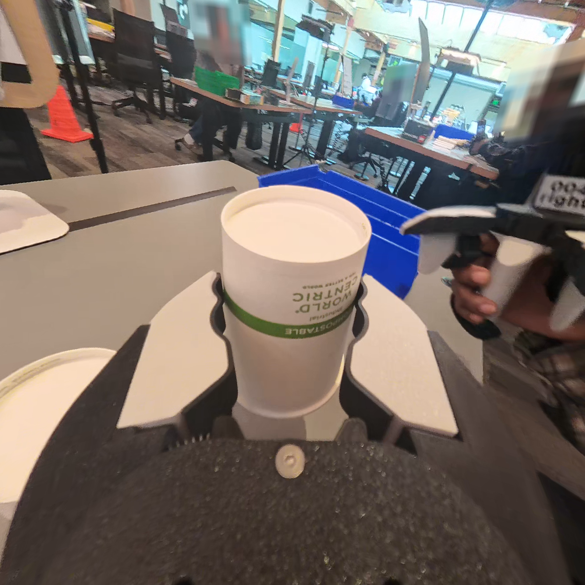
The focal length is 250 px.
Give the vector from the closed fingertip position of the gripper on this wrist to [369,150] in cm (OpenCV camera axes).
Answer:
(54.3, -99.4, 158.7)

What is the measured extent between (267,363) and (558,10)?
286.93 inches

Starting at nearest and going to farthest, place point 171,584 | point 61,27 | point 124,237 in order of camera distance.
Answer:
1. point 171,584
2. point 124,237
3. point 61,27

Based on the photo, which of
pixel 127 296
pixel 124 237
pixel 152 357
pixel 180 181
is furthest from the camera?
pixel 180 181

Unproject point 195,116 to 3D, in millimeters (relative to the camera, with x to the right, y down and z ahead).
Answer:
(-1059, -1923, 2678)

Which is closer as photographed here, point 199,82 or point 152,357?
point 152,357

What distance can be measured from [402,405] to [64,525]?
0.07m

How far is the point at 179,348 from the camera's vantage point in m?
0.08

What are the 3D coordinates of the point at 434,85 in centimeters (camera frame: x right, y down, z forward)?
(247.9, -362.4, 429.0)

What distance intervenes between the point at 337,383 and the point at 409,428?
9.7 cm

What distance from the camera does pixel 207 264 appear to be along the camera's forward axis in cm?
37.0

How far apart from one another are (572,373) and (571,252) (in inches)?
5.97

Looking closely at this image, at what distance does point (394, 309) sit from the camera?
99mm

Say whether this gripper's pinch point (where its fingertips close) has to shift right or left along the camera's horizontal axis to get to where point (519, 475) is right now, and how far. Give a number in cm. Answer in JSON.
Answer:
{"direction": "right", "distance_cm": 4.8}

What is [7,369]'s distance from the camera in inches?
8.25

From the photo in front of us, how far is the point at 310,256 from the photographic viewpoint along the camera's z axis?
0.285 feet

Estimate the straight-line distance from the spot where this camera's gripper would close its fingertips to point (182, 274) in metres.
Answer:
0.25

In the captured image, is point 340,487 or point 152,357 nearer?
point 340,487

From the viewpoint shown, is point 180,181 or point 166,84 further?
point 166,84

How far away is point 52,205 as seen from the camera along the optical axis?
38.8cm

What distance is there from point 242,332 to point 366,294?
0.06 m

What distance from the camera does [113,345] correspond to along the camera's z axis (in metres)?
0.25

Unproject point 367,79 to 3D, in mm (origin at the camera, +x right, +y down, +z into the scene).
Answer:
(1446, -4109, 4746)

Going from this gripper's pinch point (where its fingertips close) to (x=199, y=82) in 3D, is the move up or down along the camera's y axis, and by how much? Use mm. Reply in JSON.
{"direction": "up", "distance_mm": 1681}

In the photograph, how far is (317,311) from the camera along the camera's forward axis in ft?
0.32

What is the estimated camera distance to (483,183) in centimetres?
133.8

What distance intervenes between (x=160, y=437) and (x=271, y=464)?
0.03 m
